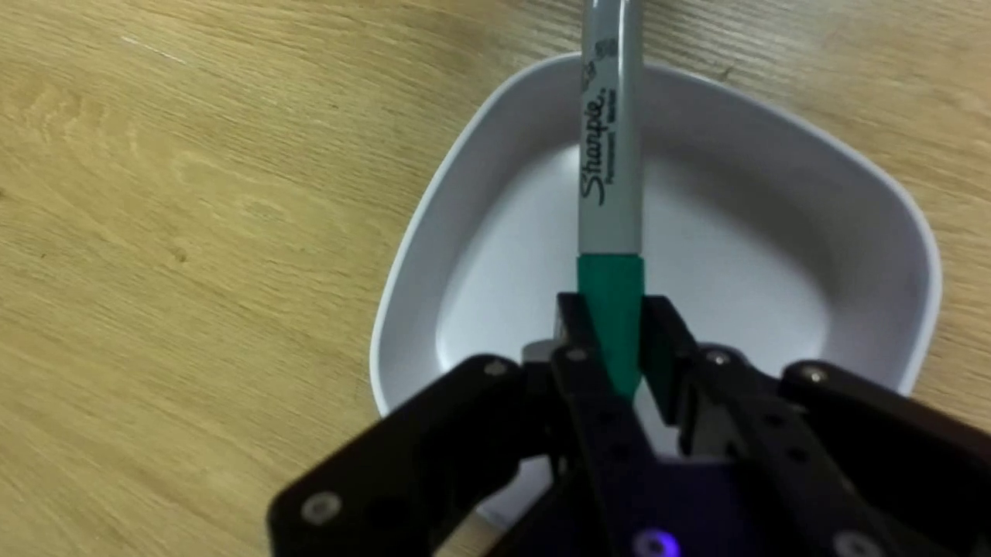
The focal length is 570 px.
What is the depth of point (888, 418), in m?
0.105
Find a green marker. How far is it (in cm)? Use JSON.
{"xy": [610, 202], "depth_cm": 16.5}
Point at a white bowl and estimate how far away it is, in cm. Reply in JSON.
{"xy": [793, 256], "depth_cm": 24.4}
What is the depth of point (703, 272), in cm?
25.3
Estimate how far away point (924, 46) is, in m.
0.239
